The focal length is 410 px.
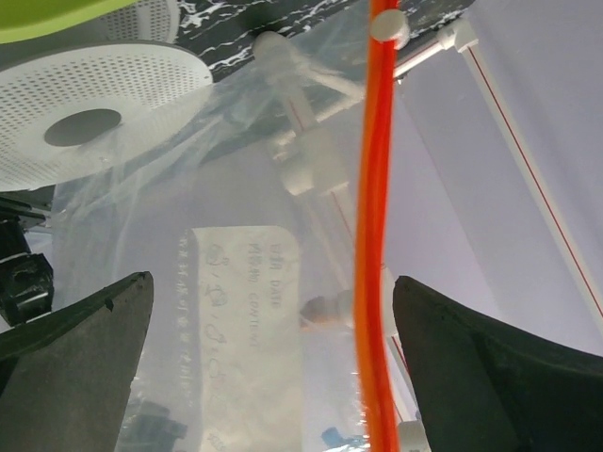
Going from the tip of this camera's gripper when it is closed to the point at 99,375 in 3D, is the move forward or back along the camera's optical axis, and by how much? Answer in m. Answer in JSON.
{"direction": "back", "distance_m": 0.048}

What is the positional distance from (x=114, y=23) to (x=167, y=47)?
81mm

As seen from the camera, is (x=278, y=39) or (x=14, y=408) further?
(x=278, y=39)

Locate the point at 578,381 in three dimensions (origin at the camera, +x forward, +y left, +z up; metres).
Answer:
(0.059, -0.039, -0.022)

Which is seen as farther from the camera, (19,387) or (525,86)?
(525,86)

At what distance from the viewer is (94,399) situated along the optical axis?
0.322ft

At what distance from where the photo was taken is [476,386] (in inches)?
3.45

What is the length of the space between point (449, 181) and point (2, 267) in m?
0.853

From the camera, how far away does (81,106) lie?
251mm

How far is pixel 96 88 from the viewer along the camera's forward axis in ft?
0.784

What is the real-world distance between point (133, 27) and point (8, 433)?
0.309 metres

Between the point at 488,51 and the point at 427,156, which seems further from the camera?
the point at 427,156

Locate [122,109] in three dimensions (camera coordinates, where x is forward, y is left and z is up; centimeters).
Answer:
(27.9, 12.6, 8.2)

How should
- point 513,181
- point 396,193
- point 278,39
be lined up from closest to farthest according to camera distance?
point 278,39 < point 513,181 < point 396,193

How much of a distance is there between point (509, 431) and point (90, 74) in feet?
0.811

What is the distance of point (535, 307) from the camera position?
848 mm

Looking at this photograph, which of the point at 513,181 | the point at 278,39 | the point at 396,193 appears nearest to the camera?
the point at 278,39

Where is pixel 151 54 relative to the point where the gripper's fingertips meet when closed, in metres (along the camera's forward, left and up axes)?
(0.082, 0.076, 0.119)

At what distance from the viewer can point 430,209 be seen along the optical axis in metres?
0.948

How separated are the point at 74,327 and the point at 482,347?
0.290 ft

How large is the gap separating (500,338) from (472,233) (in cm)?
91.4

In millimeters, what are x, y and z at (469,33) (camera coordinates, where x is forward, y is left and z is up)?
(655, -264, 303)

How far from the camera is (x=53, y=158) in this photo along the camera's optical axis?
30.5 cm

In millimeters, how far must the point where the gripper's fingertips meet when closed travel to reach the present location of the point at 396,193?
822

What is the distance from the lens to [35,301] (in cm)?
53.0

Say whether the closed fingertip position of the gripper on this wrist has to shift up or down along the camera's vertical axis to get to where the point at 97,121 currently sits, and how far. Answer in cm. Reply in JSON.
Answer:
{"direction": "up", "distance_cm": 9.5}

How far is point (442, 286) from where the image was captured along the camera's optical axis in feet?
3.079
